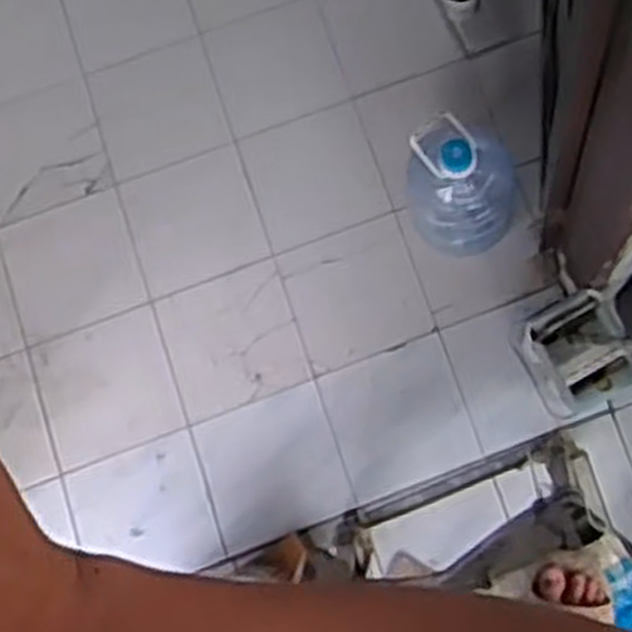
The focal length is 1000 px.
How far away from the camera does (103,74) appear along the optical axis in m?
2.379

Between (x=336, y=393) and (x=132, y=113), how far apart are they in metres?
0.800

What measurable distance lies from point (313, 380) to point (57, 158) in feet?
2.559

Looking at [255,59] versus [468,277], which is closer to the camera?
[468,277]

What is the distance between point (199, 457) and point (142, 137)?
2.402 feet

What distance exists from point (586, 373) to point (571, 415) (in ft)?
0.284

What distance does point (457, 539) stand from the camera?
2.245 meters

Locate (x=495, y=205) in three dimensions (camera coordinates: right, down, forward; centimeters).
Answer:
(37.0, -22.7, 203.4)

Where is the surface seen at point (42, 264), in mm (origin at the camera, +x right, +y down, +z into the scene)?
(-600, -122, 2349)

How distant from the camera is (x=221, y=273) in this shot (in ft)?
7.524

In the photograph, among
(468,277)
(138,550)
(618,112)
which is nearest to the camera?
(618,112)

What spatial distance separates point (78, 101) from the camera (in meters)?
2.391

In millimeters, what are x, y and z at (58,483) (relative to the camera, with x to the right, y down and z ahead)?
(-547, 353, 2343)

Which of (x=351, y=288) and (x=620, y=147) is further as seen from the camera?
(x=351, y=288)

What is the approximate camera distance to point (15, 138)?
7.849 ft

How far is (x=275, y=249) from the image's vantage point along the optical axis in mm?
2269

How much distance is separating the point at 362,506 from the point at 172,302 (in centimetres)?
61.7

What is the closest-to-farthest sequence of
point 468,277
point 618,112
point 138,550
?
point 618,112, point 468,277, point 138,550

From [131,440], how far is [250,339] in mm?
337

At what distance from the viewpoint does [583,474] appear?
203.0 centimetres

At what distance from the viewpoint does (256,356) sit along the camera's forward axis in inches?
90.31

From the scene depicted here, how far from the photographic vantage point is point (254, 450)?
229.2cm

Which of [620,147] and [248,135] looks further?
[248,135]
